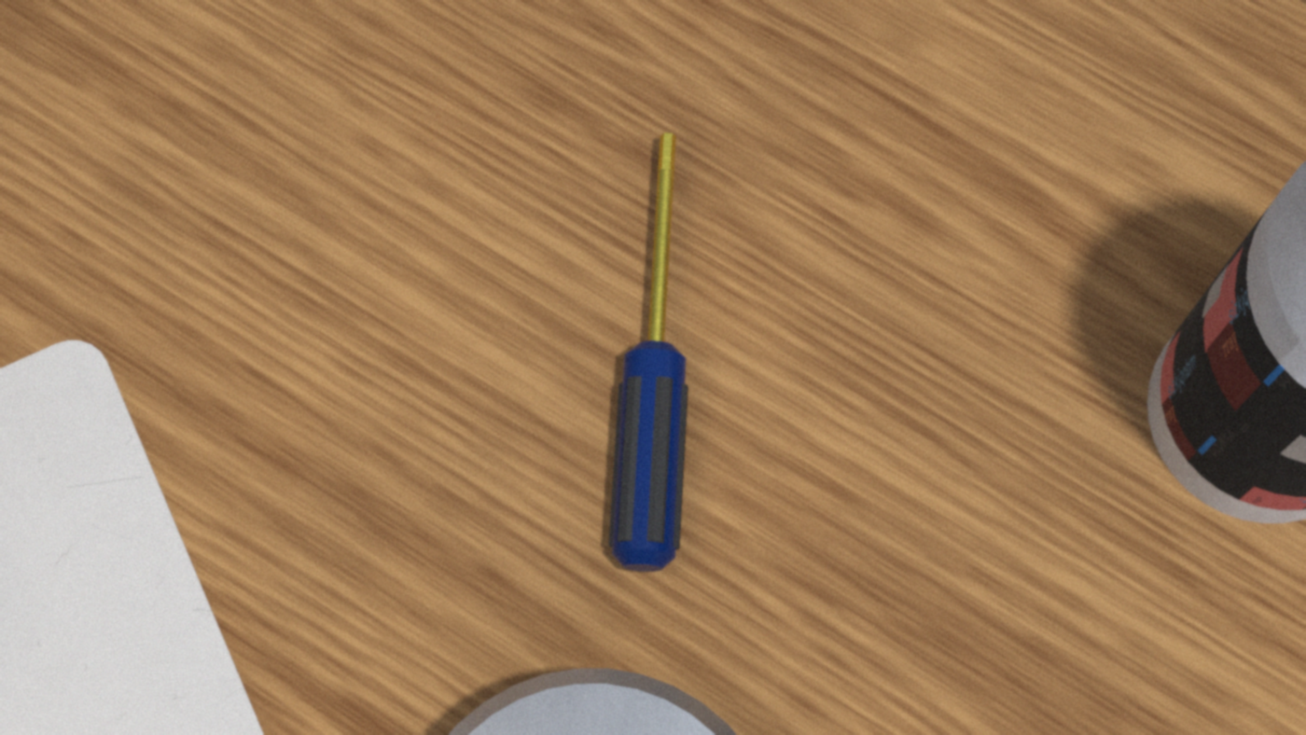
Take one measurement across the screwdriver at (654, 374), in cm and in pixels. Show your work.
Actual size ≈ 11.3 cm
Edge pixels: (642, 571), (670, 133)
Size in pixels = sqrt((670 - 642)^2 + (571 - 133)^2) = 439 px
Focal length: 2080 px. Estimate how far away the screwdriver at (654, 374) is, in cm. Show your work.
Distance = focal length * actual size / size in pixels = 2080 * 11.3 / 439 = 53.5 cm
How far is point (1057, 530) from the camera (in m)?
0.506
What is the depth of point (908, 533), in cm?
50.6
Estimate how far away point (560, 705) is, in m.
0.461
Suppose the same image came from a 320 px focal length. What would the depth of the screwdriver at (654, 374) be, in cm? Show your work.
Distance = focal length * actual size / size in pixels = 320 * 11.3 / 439 = 8.2 cm
